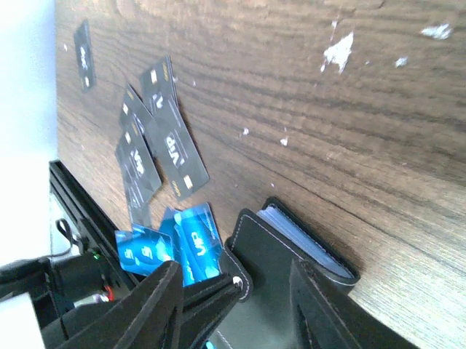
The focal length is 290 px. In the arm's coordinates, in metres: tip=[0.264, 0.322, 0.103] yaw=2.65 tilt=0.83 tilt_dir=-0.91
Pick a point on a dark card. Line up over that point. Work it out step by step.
Dark card: pixel (84, 59)
Where the gripper would land: (349, 222)
Gap right in the image ≈ -0.370 m
Gap up in the image ≈ 0.153 m
Image right, in the arm's axes = (cos(yaw), sin(yaw)) = (cos(2.65), sin(2.65)) = (-0.882, 0.472)
Image up, in the arm's axes = (-sin(yaw), cos(yaw)) = (-0.472, -0.882)
Move = gap right × image right + gap up × image up = -0.370 × (-0.882, 0.472) + 0.153 × (-0.472, -0.882) = (0.254, -0.310) m
Goal = tip + move = (0.264, 0.322) + (0.254, -0.310) = (0.518, 0.012) m
Distance to move = √(0.254² + (-0.310)²) = 0.401 m
Lined up before moving (within 0.02 m)? 0.401 ≥ 0.02, so no
